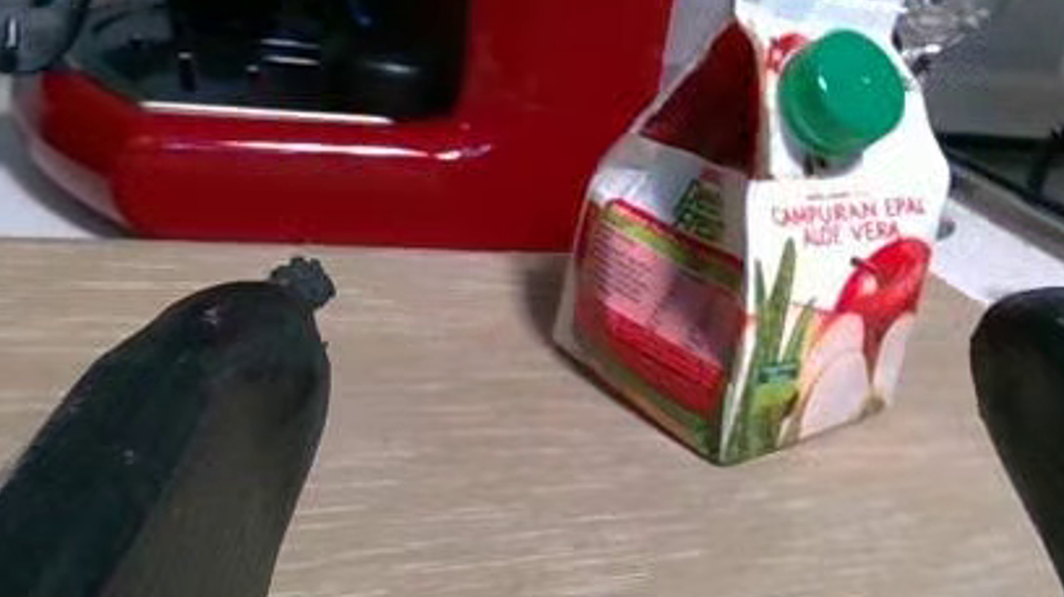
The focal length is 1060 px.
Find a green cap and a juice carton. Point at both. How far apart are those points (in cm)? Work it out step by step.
Green cap: pixel (841, 84), depth ≈ 24.4 cm
Juice carton: pixel (765, 209), depth ≈ 24.1 cm
Difference in the image plane ≈ 3.4 cm
Depth difference = 24.4 - 24.1 = 0.3 cm
Total distance = √(difference in the image plane² + depth difference²) = √(3.4² + 0.3²) = 3.4 cm
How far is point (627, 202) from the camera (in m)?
0.273
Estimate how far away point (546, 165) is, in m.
0.348
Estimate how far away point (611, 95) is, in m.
0.349
